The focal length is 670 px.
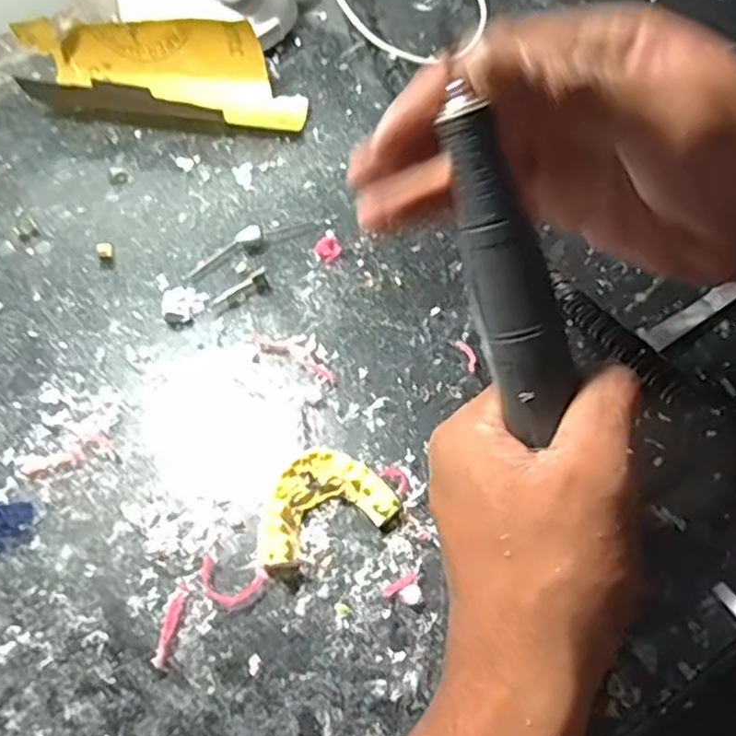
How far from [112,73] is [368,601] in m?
0.397

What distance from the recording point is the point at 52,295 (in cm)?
37.4

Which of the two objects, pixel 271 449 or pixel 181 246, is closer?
pixel 271 449

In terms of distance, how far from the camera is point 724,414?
31.9 cm

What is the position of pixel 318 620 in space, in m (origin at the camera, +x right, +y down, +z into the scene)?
(-0.021, 0.104, 0.278)

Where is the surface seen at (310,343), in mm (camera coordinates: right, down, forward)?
(-30, -13, 350)

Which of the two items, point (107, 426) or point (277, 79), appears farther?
point (277, 79)

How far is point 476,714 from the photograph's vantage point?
0.196m

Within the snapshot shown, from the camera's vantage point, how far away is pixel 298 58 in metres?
0.475

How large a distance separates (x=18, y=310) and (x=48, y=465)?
0.102 m

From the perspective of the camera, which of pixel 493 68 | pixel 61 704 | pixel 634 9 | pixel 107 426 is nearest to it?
pixel 493 68

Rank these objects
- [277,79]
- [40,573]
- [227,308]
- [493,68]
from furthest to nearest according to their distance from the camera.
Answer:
[277,79], [227,308], [40,573], [493,68]

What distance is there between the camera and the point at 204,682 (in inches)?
10.50

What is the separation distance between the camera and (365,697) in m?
0.262

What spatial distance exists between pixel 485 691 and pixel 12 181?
1.333 feet

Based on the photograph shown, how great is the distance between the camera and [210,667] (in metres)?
0.270

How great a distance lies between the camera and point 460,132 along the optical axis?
20.0 cm

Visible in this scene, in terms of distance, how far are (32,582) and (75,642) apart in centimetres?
3.5

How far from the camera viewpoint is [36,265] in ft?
1.263

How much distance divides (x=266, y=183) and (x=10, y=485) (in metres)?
0.223

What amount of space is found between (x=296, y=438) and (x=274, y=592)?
0.231ft

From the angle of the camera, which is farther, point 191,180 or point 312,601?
point 191,180

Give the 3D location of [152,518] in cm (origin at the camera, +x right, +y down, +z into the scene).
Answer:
(-9.8, 6.8, 30.3)
